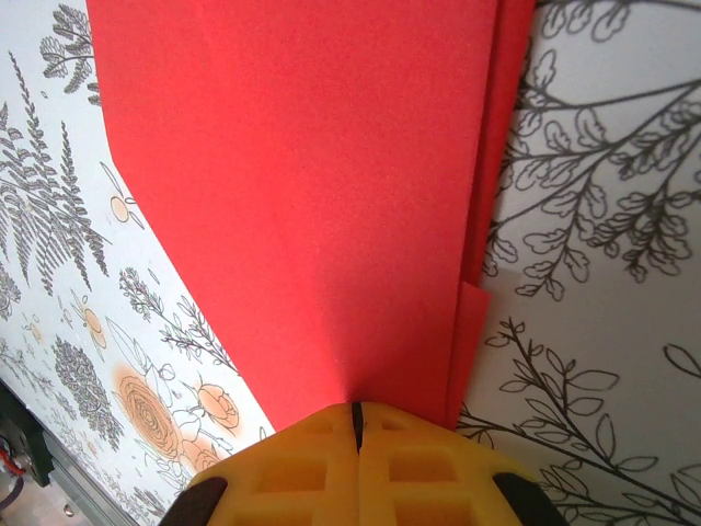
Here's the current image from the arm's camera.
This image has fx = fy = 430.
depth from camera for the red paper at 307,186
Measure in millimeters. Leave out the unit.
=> 76
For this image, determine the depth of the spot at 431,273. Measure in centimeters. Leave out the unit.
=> 6.9
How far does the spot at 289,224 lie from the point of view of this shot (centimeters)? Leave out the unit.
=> 8.2
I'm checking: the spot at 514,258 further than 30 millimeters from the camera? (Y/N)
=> Y.
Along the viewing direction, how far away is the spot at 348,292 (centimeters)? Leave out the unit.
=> 8.0
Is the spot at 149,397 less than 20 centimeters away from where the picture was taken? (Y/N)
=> Y.
